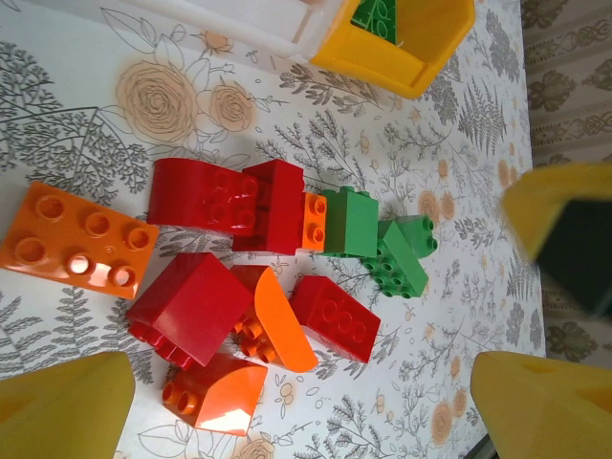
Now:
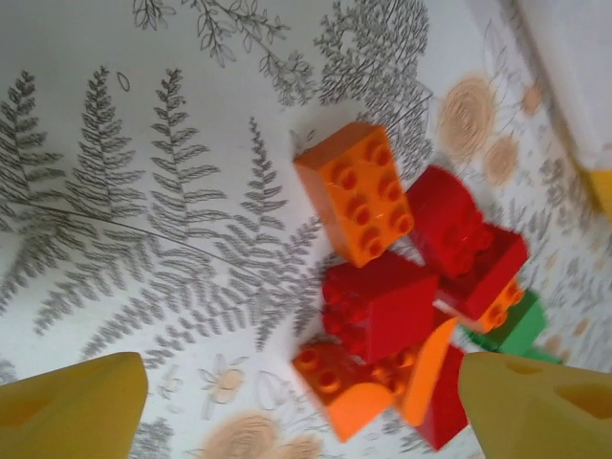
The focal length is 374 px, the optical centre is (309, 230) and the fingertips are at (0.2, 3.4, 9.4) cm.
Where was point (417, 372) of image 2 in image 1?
[267, 332]
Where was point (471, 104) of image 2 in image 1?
[152, 86]
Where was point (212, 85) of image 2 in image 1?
out of view
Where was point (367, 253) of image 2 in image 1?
[124, 286]
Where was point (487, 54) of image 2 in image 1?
[127, 35]
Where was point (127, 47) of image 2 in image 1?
out of view
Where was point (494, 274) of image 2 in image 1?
[277, 206]
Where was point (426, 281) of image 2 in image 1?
[203, 263]
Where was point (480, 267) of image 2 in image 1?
[264, 209]
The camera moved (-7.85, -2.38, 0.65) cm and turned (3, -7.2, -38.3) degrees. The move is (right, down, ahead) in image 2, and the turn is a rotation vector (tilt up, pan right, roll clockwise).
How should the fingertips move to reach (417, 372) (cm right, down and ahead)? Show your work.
Same point in image 1: (267, 332)
Lens distortion: small
Corrected for the turn = (267, 332) rotated by (-3, 7.2, 38.3) degrees = (250, 317)
Disparity in x = 250 - 417 = -167 px
Pixels from centre = 250 - 309 = -59 px
Depth = (focal length × move right - pixels from centre × move ahead) / disparity = (374 × (-7.85) - (-59) × 0.65) / (-167) = (-2935.9 - (-38.35)) / (-167) = -2897.55 / (-167) = 17.4 cm
Right of the camera = (x - centre x) × depth / focal length = (417 - 309) × 17.4 / 374 = 5.0 cm
Down from the camera = (y - centre y) × depth / focal length = (372 - 230) × 17.4 / 374 = 6.6 cm
Offset = (right, down, depth) - fingertips = (5.0, 6.6, 17.4) - (0.2, 3.4, 9.4) = (4.8, 3.2, 8.0) cm
Is that point where the fingertips would close? no
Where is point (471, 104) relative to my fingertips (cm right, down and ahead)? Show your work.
Same point in image 1: (152, 86)
Lens distortion: small
Corrected for the turn = (152, 86) rotated by (-3, 7.2, 38.3) degrees = (313, 62)
Disparity in x = 313 - 471 = -158 px
Pixels from centre = 313 - 309 = 4 px
Depth = (focal length × move right - pixels from centre × move ahead) / disparity = (374 × (-7.85) - 4 × 0.65) / (-158) = (-2935.9 - 2.6) / (-158) = -2938.5 / (-158) = 18.6 cm
Right of the camera = (x - centre x) × depth / focal length = (471 - 309) × 18.6 / 374 = 8.1 cm
Down from the camera = (y - centre y) × depth / focal length = (104 - 230) × 18.6 / 374 = -6.3 cm
Offset = (right, down, depth) - fingertips = (8.1, -6.3, 18.6) - (0.2, 3.4, 9.4) = (7.9, -9.7, 9.2) cm
Is that point where the fingertips would close? no
